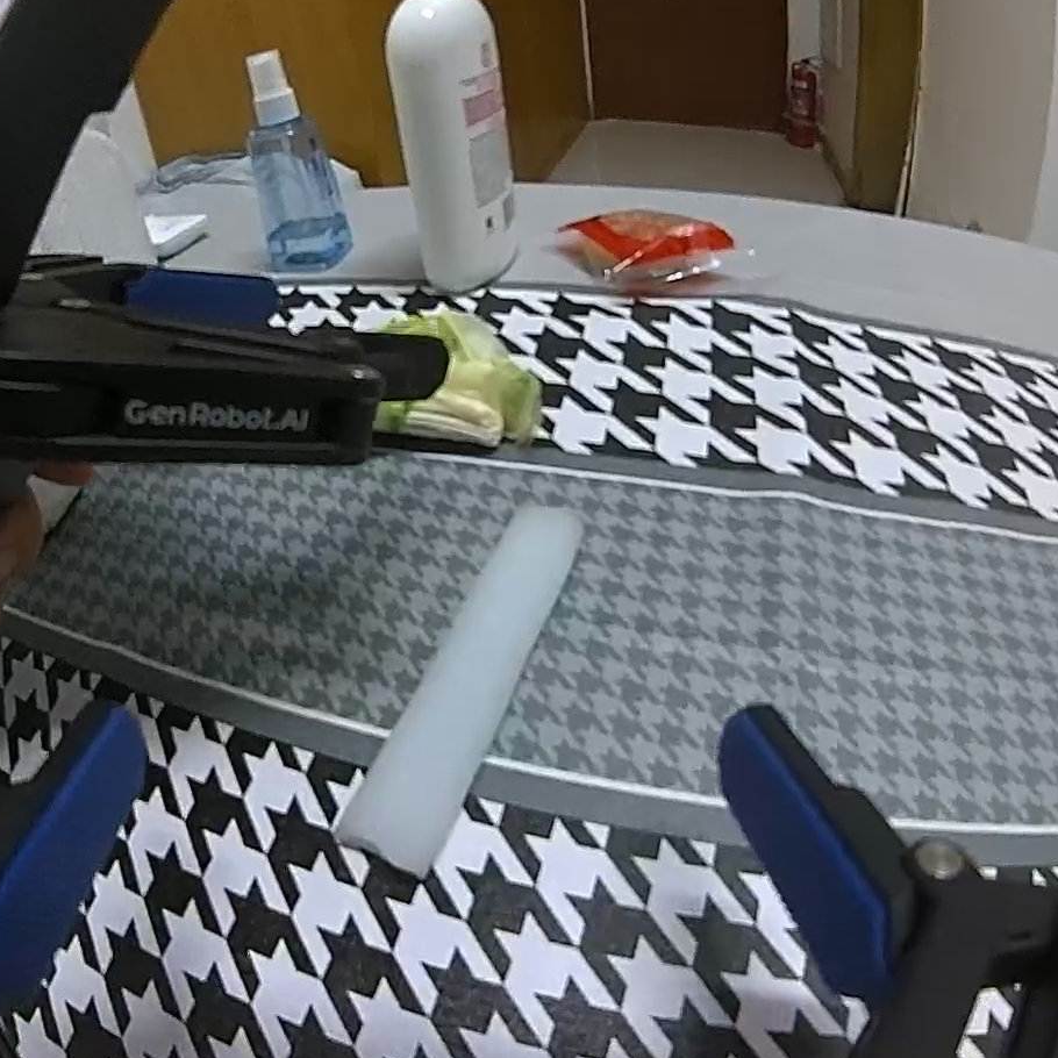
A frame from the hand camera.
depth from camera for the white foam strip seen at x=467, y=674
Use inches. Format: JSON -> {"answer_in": 6.6}
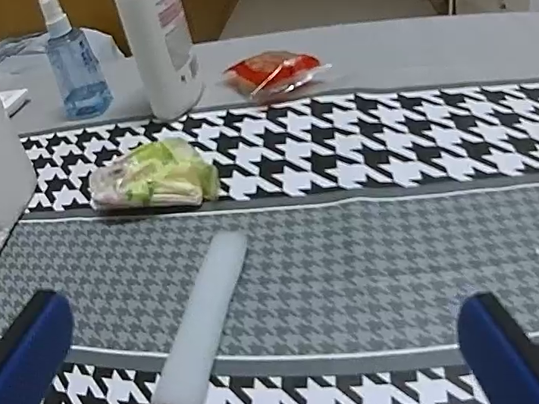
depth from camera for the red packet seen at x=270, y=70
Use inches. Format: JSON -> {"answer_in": 15.4}
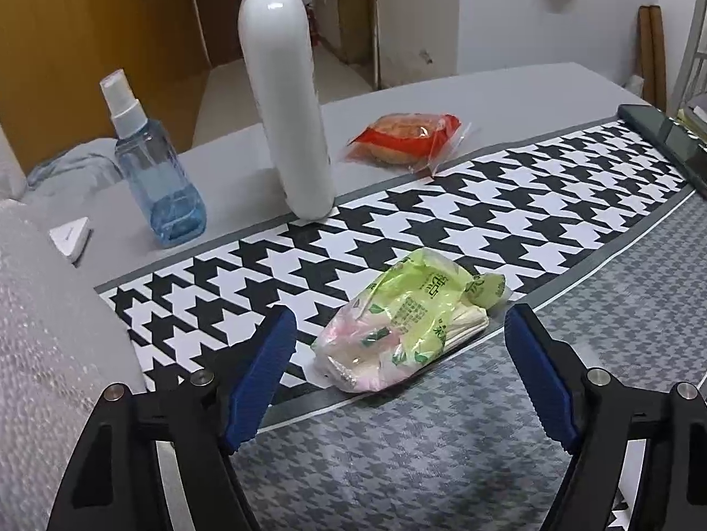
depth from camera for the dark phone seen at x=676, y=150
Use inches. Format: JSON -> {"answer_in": 10.3}
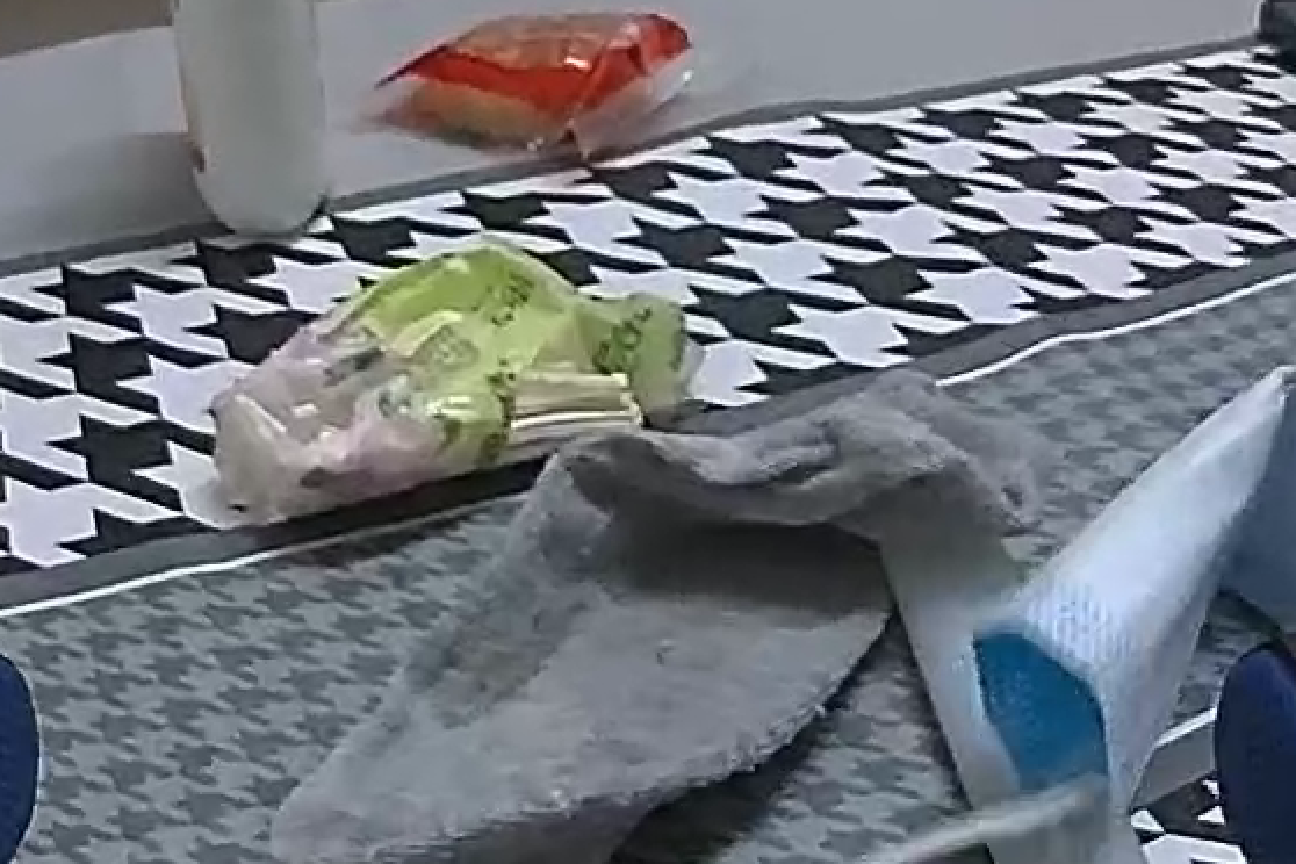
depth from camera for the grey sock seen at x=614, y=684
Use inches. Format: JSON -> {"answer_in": 8.9}
